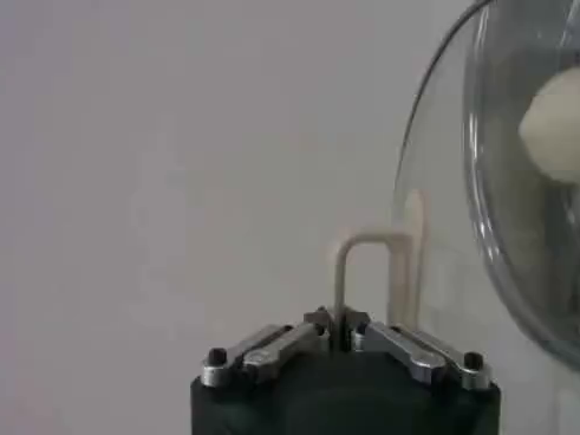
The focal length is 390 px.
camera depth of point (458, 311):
539 millimeters
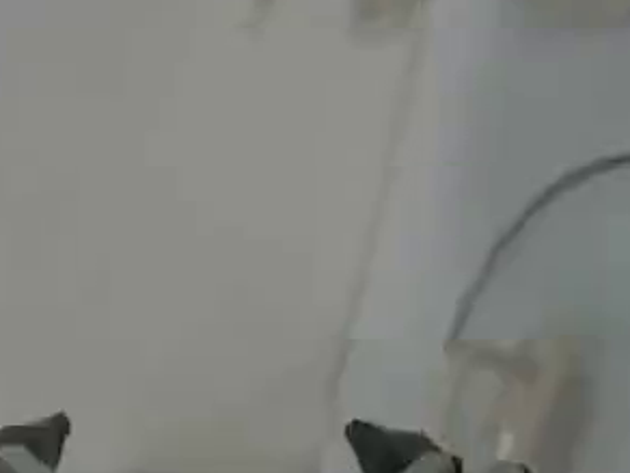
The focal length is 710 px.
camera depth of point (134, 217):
678 millimeters
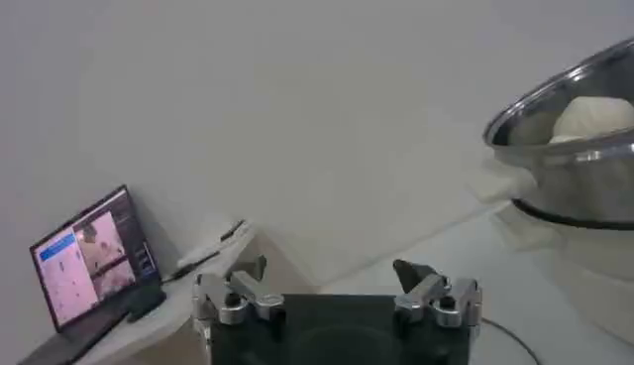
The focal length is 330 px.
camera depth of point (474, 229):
633 millimeters
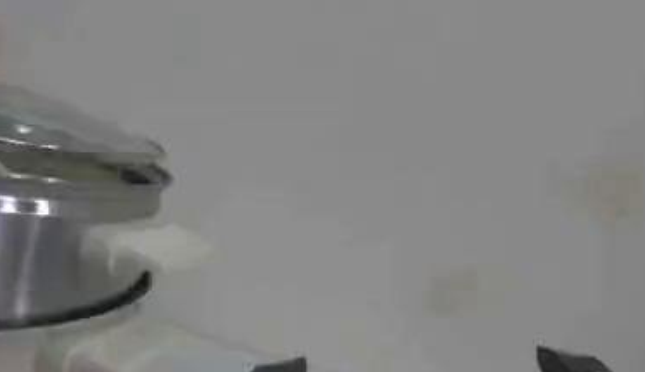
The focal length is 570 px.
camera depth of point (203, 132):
694 millimeters
